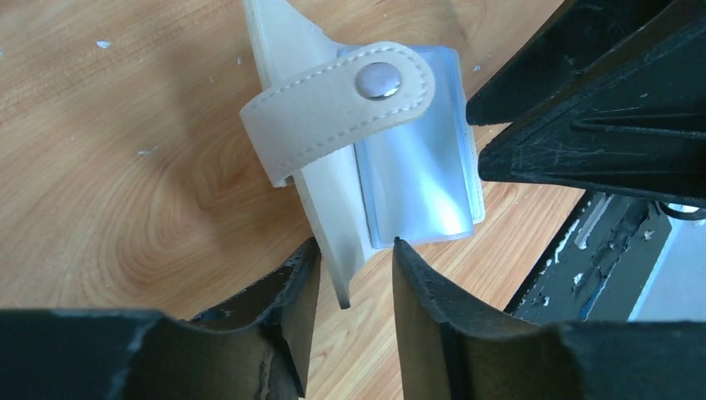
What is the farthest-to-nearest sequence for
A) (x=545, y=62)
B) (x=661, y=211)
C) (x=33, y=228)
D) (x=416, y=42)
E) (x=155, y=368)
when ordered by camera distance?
1. (x=661, y=211)
2. (x=416, y=42)
3. (x=545, y=62)
4. (x=33, y=228)
5. (x=155, y=368)

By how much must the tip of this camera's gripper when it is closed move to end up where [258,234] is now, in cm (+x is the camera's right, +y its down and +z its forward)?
(-4.3, -0.4, 0.7)

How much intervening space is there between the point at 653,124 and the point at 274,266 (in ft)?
0.493

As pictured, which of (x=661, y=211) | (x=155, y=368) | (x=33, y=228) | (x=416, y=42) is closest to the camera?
(x=155, y=368)

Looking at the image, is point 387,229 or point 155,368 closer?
point 155,368

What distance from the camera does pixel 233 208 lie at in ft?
0.496

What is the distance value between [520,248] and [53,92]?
25.9cm

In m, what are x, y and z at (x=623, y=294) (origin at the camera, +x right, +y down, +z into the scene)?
(0.235, 0.081, 0.316)

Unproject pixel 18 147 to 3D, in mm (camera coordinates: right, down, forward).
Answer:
(-112, -18, 117)

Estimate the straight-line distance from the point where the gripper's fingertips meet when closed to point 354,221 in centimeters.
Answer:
1.0

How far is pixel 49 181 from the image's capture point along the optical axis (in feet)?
0.396

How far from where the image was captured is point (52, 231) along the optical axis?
0.397 ft

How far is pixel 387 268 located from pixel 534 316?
5.37 inches

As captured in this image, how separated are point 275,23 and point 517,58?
0.116 m

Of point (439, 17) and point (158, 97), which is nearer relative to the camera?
point (158, 97)

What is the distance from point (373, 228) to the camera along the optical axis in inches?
6.82

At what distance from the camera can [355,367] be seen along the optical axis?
182 mm

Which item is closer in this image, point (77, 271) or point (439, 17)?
point (77, 271)

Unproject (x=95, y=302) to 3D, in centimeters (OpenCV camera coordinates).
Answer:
(-9.4, 3.5, 12.7)

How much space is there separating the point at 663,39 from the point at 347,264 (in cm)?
11.7

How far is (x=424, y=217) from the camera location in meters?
0.173

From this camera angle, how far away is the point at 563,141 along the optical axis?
0.125 m

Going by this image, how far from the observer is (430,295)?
89 mm

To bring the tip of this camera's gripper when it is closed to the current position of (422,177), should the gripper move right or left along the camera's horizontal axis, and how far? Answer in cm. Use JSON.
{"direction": "right", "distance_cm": 3.2}

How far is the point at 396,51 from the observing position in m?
0.084

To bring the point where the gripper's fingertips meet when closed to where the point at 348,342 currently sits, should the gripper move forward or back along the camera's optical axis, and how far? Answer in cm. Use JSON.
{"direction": "forward", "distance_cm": 3.0}

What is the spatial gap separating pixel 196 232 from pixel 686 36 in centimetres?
17.1
